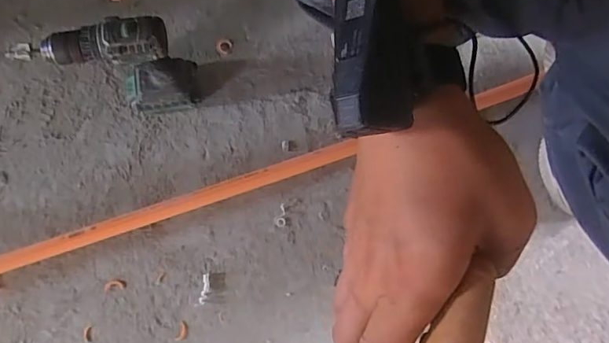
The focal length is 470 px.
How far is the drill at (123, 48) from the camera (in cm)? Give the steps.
Endpoints: (6, 52), (201, 99)
True size ≈ 29.0 cm
Size in pixels = sqrt((201 - 6)^2 + (99 - 52)^2) = 201 px
Depth = focal length * true size / size in pixels = 470 * 29.0 / 201 = 67.8 cm
